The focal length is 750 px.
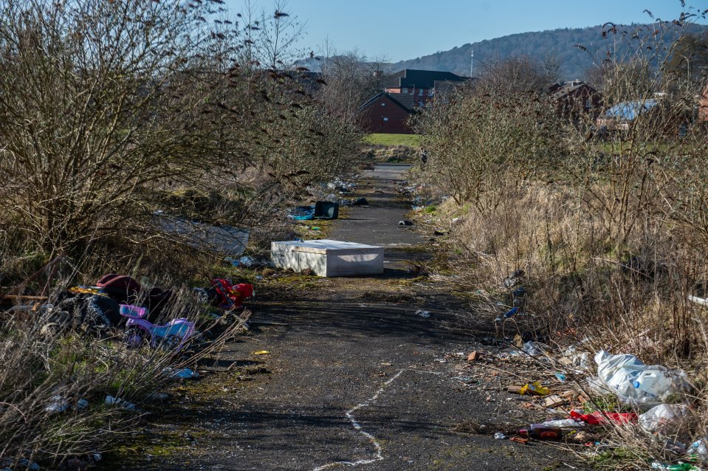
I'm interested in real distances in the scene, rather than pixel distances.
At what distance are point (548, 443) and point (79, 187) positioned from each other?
5678mm

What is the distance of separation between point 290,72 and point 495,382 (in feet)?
32.1

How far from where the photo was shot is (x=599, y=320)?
6.00 metres

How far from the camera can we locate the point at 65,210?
8086 millimetres

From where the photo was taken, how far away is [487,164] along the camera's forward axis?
1611 cm

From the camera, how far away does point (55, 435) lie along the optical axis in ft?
12.4

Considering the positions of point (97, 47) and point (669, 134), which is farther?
point (669, 134)

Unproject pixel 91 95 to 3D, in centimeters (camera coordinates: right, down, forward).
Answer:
(-275, -147, 787)

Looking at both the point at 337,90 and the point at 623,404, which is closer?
the point at 623,404

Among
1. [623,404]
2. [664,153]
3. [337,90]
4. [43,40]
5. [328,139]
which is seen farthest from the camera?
[337,90]

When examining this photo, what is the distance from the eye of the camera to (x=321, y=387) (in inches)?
226

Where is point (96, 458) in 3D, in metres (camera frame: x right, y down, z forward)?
(-1.38, 1.19, 4.00)

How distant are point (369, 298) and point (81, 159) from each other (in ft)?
12.4

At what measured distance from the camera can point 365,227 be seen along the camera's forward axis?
1717 cm

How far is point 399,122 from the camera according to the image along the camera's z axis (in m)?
77.5

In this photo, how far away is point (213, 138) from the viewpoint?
27.9 ft

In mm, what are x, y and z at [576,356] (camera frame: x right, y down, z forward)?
(1732, 947, 5840)

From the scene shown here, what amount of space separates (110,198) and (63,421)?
465 centimetres

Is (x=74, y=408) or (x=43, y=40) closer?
(x=74, y=408)

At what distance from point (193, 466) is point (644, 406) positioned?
109 inches

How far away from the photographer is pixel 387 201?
2444 centimetres

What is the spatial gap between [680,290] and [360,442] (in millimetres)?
2533

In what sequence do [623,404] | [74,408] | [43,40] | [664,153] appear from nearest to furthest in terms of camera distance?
1. [74,408]
2. [623,404]
3. [43,40]
4. [664,153]
